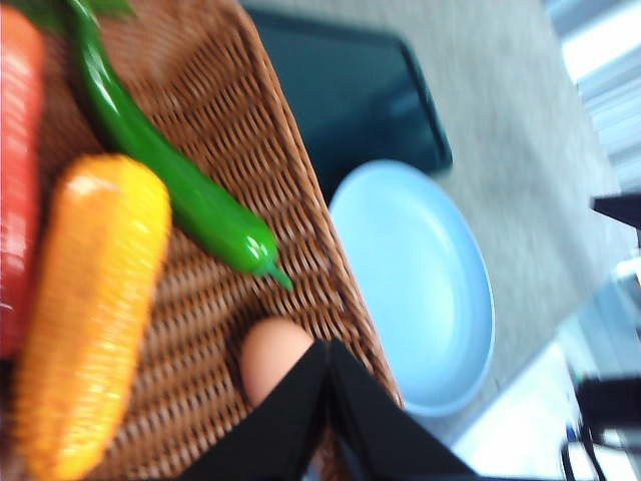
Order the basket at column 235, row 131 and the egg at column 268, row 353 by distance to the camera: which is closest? Should be the egg.
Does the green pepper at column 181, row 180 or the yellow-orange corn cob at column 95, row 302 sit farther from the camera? The green pepper, it's more distant.
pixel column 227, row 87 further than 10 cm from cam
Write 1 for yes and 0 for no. 1
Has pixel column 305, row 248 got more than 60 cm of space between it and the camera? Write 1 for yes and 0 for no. 0
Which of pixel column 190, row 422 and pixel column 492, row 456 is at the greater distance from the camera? pixel column 492, row 456
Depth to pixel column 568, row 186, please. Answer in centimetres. 71.5 cm.
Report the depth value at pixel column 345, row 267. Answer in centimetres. Close to 27.0 cm.
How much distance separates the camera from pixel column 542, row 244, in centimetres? Maybe 59.4 cm.
